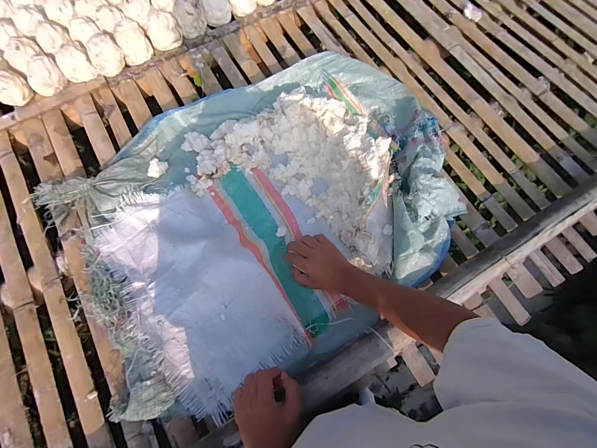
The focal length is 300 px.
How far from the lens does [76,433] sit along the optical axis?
0.55 m

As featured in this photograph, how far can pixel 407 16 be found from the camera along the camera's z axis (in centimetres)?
93.4

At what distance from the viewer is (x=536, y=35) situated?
2.968 ft

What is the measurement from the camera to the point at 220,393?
56.9 centimetres

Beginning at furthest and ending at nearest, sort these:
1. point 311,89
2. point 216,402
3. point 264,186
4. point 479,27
point 479,27, point 311,89, point 264,186, point 216,402

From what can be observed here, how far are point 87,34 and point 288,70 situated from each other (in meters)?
0.55

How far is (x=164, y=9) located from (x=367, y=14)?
60.3 centimetres

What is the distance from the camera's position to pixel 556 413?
0.648ft

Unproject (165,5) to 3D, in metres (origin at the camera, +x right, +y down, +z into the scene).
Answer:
(-0.376, -0.618, 0.848)

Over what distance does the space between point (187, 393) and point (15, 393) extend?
1.063ft

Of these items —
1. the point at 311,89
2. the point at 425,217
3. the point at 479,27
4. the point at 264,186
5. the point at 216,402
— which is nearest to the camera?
the point at 216,402

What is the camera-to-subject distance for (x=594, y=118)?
79.4 cm

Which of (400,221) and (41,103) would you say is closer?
(400,221)

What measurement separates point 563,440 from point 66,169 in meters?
0.96

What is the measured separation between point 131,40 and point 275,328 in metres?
0.84

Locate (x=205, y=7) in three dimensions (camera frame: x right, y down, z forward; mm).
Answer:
(-265, -616, 853)

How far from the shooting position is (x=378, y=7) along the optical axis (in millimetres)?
943

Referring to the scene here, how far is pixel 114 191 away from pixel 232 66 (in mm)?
481

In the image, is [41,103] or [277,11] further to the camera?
[277,11]

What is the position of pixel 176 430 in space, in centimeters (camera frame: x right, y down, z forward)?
(-22.5, 38.2, 55.2)

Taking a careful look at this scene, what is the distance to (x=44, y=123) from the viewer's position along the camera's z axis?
2.561 ft

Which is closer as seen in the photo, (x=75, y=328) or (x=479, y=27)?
(x=75, y=328)

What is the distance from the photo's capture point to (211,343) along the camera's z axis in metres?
0.60
